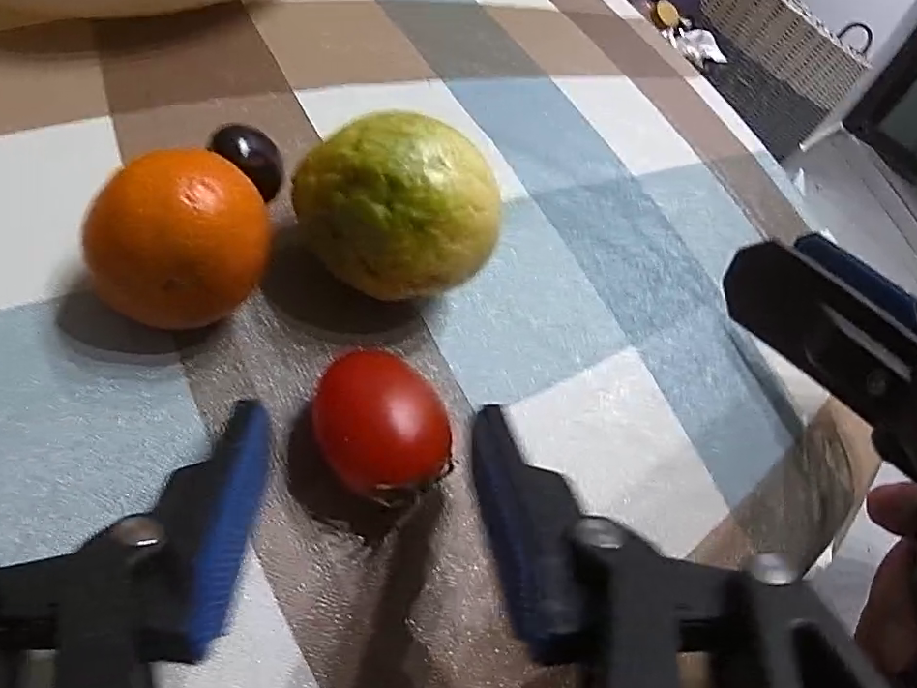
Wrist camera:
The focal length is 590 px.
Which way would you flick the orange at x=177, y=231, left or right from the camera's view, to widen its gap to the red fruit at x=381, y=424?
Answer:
left
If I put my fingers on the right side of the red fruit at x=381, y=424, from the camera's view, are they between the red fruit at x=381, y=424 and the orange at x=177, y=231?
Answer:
no
